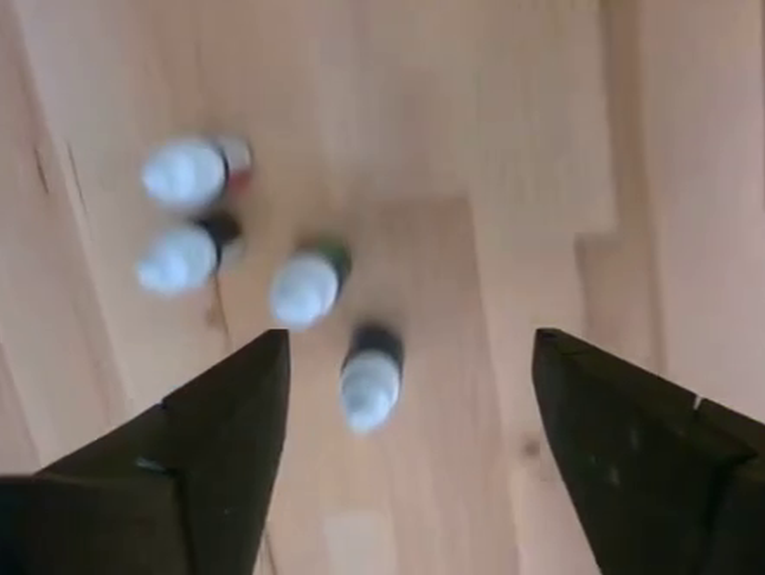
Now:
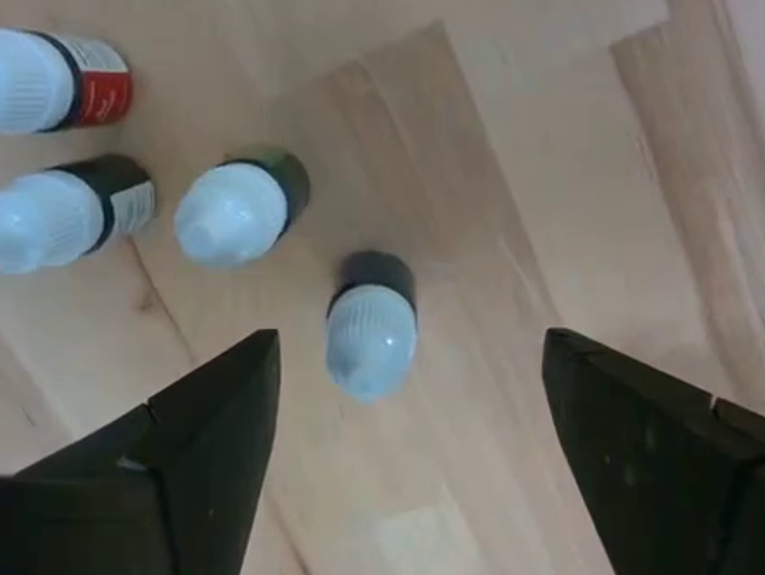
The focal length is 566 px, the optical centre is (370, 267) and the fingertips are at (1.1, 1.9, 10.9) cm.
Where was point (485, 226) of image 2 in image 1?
[461, 328]
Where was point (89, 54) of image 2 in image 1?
[235, 155]
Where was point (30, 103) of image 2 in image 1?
[202, 193]
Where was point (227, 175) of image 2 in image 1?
[311, 269]
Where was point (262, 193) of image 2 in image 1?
[328, 285]
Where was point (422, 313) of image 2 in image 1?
[405, 377]
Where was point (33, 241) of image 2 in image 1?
[179, 276]
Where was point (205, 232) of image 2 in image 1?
[290, 305]
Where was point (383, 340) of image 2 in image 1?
[377, 392]
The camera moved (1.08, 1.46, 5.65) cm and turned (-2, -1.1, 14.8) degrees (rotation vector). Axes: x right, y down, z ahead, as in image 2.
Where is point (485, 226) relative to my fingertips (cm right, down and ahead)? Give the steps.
In image 1: (461, 328)
Lens distortion: small
Without the rotation = (461, 328) rotated by (2, 1.1, -14.8) degrees = (482, 282)
Disparity in y = 282 - 226 = 56 px
Pixels from centre = 282 - 267 = 15 px
Depth = (focal length * move down - pixels from centre * move ahead) / disparity = (566 * 1.46 - 15 * 5.65) / 56 = (826.36 - 84.75) / 56 = 741.61 / 56 = 13.2 cm
Right of the camera = (x - centre x) * depth / focal length = (485 - 370) * 13.2 / 566 = 2.7 cm
Down from the camera = (y - centre y) * depth / focal length = (226 - 267) * 13.2 / 566 = -1.0 cm
Offset = (right, down, depth) - fingertips = (2.7, -1.0, 13.2) - (1.1, 1.9, 10.9) = (1.6, -2.9, 2.3) cm
Between the fingers? no
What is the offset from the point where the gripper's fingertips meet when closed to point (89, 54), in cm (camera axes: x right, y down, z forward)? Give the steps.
In image 1: (235, 155)
Lens distortion: small
Without the rotation = (235, 155) rotated by (2, 1.1, -14.8) degrees = (219, 172)
Disparity in x = 219 - 89 = 130 px
Pixels from centre = 219 - 370 = -151 px
Depth = (focal length * move right - pixels from centre * move ahead) / disparity = (566 * 1.08 - (-151) * 5.65) / 130 = (611.28 - (-853.15)) / 130 = 1464.43 / 130 = 11.3 cm
Right of the camera = (x - centre x) * depth / focal length = (89 - 370) * 11.3 / 566 = -5.6 cm
Down from the camera = (y - centre y) * depth / focal length = (54 - 267) * 11.3 / 566 = -4.3 cm
Offset = (right, down, depth) - fingertips = (-5.6, -4.3, 11.3) - (1.1, 1.9, 10.9) = (-6.7, -6.2, 0.4) cm
Between the fingers? no
